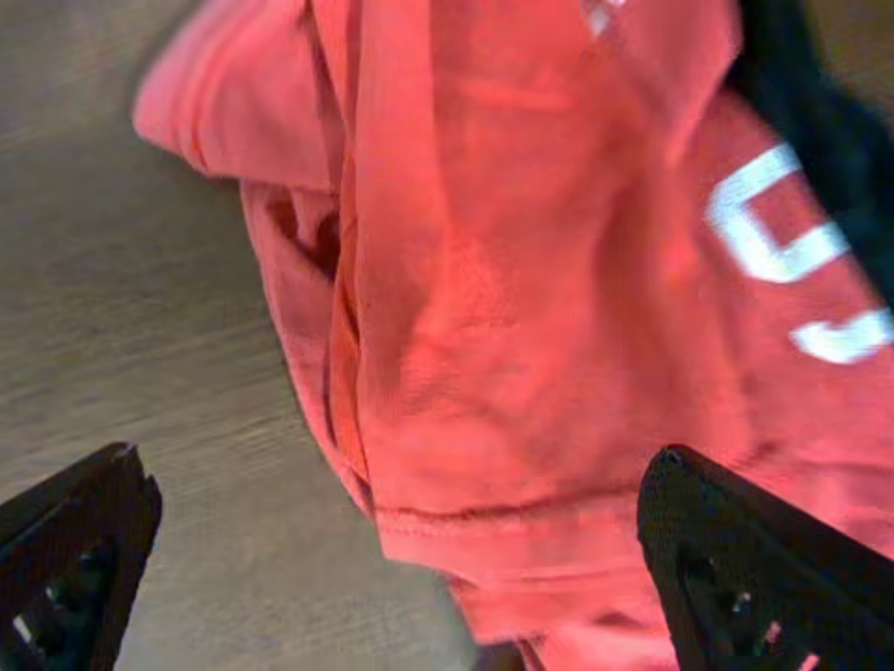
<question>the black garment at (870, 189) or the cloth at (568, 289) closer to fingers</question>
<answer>The cloth</answer>
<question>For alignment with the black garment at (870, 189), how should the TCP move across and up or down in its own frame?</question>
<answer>Right by 4.6 inches / up by 1.7 inches</answer>
